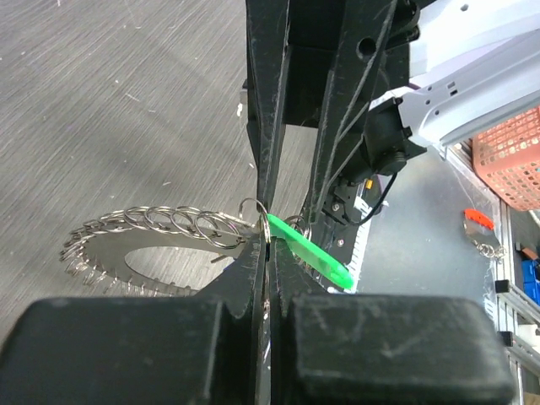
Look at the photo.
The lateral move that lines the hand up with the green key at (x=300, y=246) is 16 millimetres to the right.
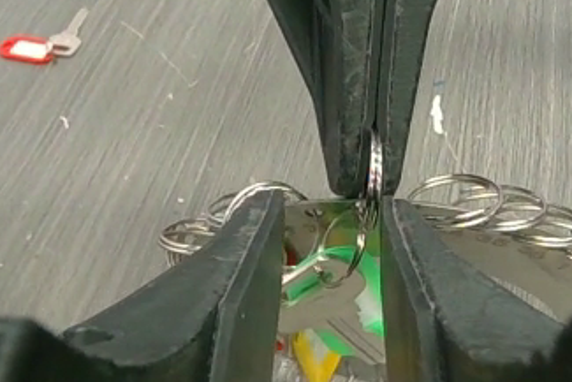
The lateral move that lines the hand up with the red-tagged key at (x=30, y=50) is 226 millimetres to the left.
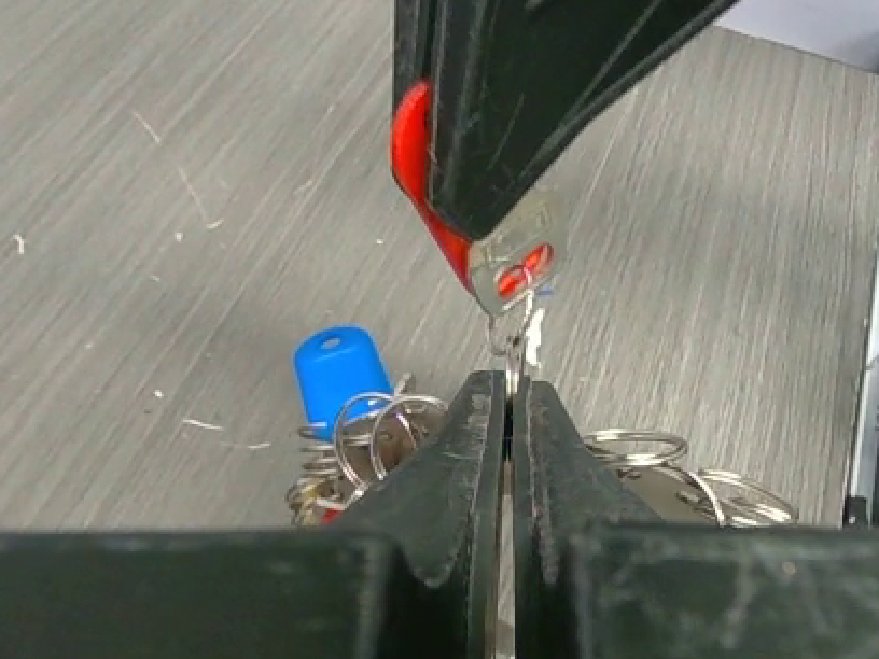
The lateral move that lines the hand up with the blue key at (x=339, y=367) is 41 millimetres to the left.
